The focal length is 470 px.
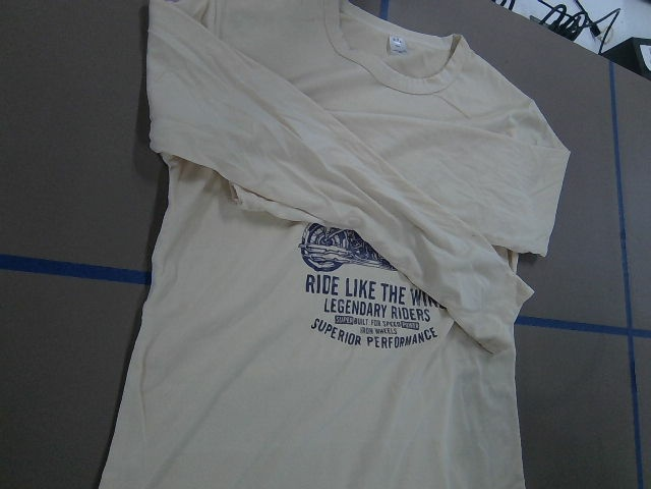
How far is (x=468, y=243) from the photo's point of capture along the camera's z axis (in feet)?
1.66

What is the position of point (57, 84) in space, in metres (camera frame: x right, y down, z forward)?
(-0.201, -0.122, 0.354)

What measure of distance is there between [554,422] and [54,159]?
55.2cm

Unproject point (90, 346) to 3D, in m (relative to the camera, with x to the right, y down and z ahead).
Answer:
(-0.167, 0.070, 0.334)

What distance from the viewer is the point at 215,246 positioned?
0.39 metres

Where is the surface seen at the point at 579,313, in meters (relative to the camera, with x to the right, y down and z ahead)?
(0.309, 0.080, 0.577)

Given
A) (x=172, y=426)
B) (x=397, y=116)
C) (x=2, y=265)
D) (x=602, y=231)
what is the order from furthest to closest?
(x=602, y=231), (x=397, y=116), (x=172, y=426), (x=2, y=265)

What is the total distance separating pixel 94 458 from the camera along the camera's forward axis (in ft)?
1.06

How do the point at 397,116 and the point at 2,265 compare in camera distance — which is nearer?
the point at 2,265

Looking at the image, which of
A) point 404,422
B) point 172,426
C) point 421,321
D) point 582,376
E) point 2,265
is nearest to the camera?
point 2,265

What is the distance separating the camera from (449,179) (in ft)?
1.69

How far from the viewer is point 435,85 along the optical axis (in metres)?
0.53

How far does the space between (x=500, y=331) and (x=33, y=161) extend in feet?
1.49

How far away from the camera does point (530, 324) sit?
21.11 inches

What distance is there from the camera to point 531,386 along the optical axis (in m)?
0.52

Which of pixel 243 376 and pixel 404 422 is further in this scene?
pixel 404 422

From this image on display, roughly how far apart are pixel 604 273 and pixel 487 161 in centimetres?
23.0

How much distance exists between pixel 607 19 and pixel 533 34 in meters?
0.41

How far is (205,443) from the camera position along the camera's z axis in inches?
13.98

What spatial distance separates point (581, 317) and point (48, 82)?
0.60 metres

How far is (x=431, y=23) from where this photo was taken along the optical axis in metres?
0.54

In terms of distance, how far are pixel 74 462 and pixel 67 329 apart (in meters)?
0.09
